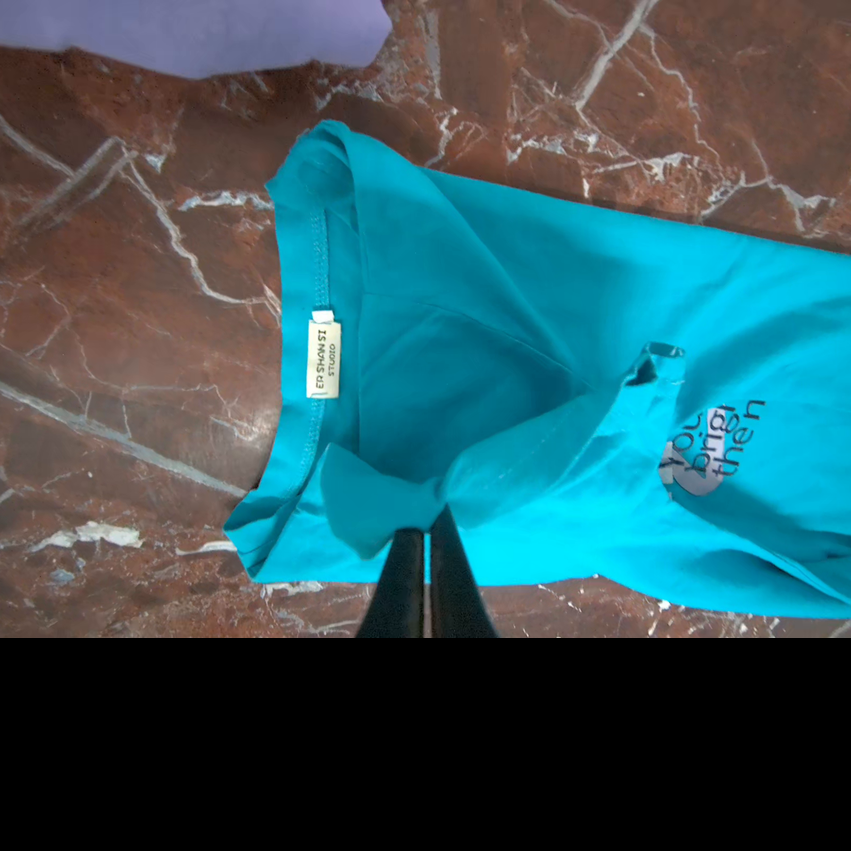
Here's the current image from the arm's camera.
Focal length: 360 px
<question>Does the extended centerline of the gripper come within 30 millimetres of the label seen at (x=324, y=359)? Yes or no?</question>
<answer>No</answer>
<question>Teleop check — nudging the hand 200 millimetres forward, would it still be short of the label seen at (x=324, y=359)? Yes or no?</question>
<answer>No</answer>
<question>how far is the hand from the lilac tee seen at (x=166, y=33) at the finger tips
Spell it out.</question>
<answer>One hundred forty-seven millimetres</answer>
